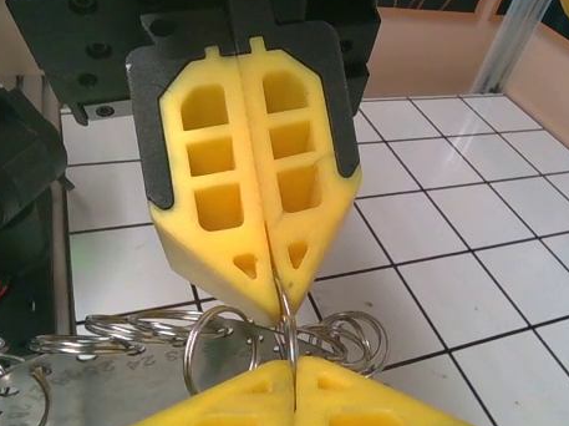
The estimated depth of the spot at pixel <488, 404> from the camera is 15.8 in.
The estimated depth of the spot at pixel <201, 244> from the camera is 4.4 in.
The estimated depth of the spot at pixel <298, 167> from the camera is 4.6 in.
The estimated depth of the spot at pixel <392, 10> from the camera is 29.1 in.
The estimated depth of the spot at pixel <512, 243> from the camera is 21.9 in.
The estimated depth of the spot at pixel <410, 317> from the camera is 17.9 in.
